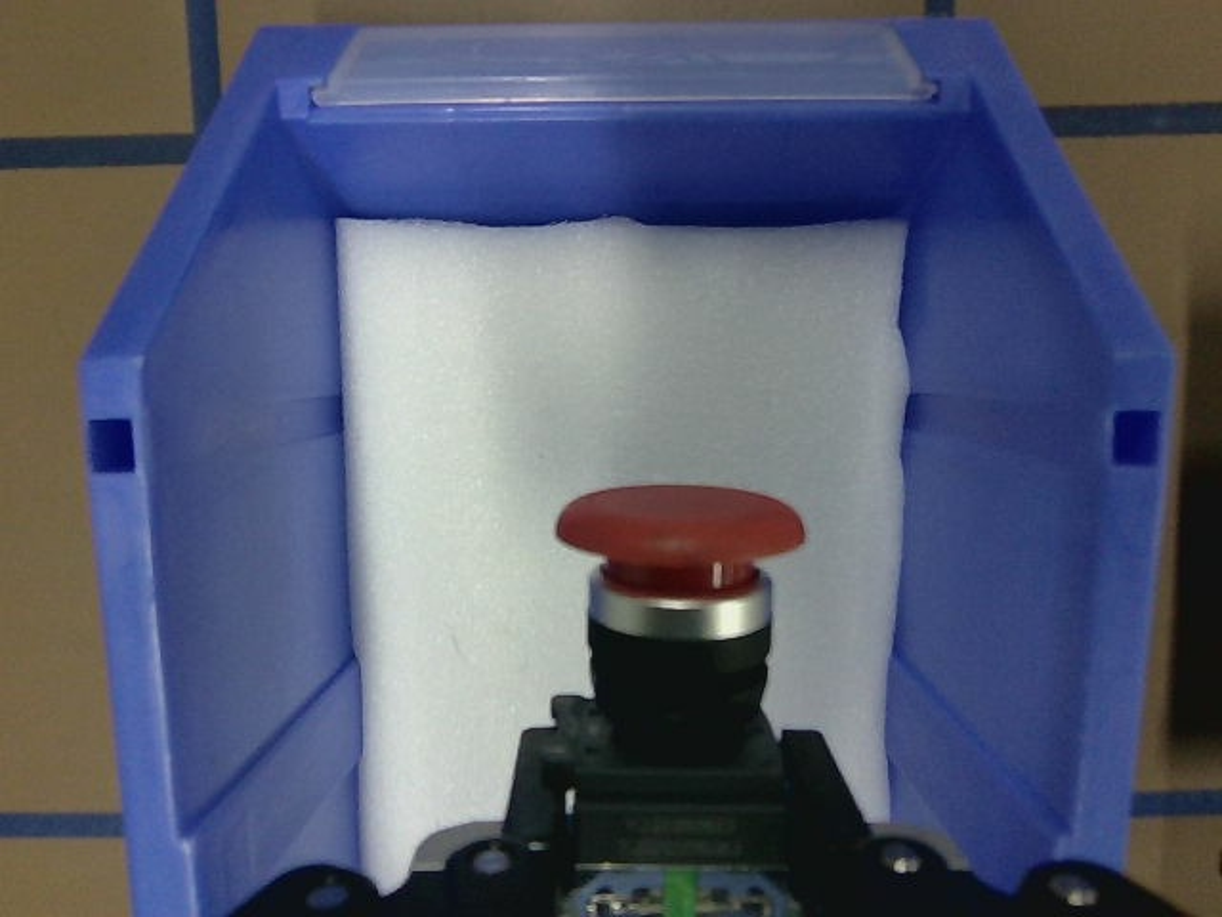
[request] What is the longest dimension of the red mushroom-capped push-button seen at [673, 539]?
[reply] Around 1.7 inches
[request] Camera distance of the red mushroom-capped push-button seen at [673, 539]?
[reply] Around 6.1 inches
